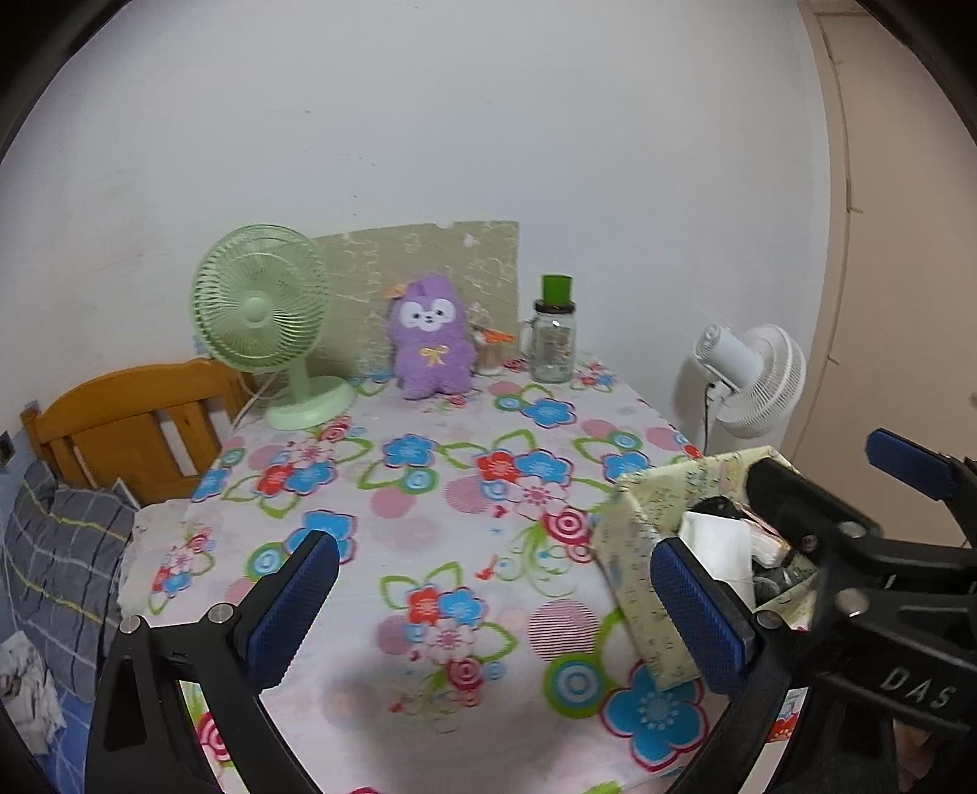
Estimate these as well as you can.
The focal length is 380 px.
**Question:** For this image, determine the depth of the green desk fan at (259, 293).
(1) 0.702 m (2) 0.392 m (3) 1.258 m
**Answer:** (2) 0.392 m

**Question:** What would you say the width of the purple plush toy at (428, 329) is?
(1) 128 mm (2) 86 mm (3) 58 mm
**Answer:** (1) 128 mm

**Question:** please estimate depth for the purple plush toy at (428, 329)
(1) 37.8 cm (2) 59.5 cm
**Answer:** (2) 59.5 cm

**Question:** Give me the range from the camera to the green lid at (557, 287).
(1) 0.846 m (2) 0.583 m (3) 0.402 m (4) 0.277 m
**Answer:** (2) 0.583 m

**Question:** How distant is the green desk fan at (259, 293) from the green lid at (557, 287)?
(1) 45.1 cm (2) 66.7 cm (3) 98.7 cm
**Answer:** (1) 45.1 cm

